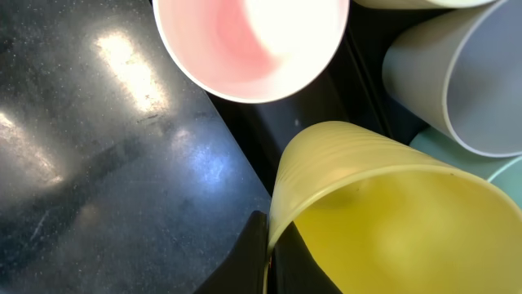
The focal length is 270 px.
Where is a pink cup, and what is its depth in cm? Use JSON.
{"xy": [248, 41], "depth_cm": 18.0}
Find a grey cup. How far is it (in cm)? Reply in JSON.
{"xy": [481, 73], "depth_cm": 16.1}
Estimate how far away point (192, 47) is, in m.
0.118
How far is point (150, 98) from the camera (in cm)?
19.8
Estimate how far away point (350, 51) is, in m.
0.189
